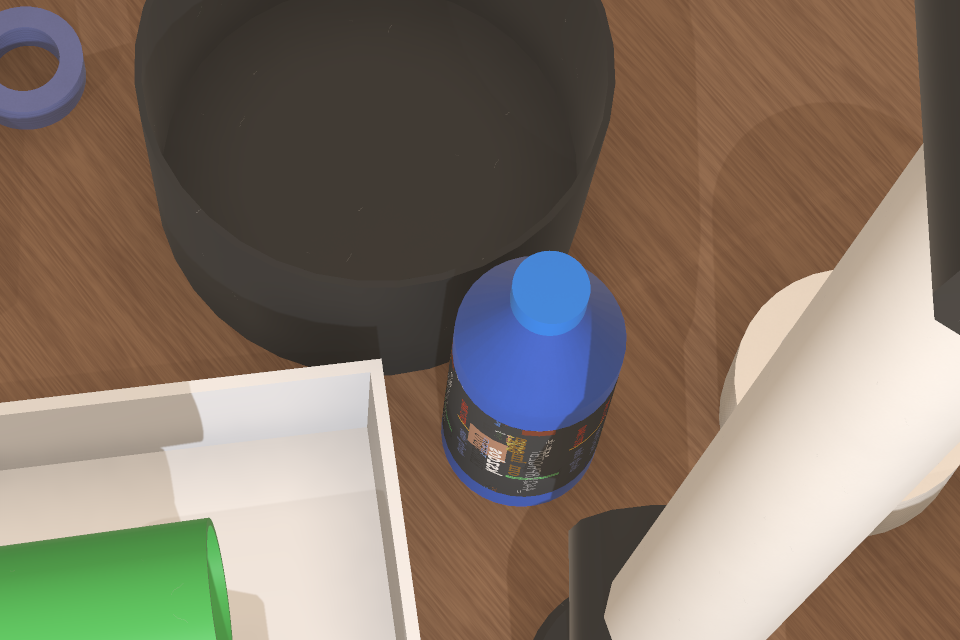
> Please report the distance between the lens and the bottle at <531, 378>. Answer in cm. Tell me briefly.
Its depth is about 107.8 centimeters.
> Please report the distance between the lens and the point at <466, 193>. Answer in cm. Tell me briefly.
Its depth is about 125.0 centimeters.
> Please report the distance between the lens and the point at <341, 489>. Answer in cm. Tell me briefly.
Its depth is about 119.9 centimeters.
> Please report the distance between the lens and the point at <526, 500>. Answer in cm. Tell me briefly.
Its depth is about 119.6 centimeters.
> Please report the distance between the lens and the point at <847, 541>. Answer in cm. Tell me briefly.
Its depth is about 84.3 centimeters.
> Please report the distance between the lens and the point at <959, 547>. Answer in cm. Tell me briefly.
Its depth is about 120.9 centimeters.
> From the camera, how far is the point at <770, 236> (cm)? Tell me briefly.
It's 125.6 centimeters away.
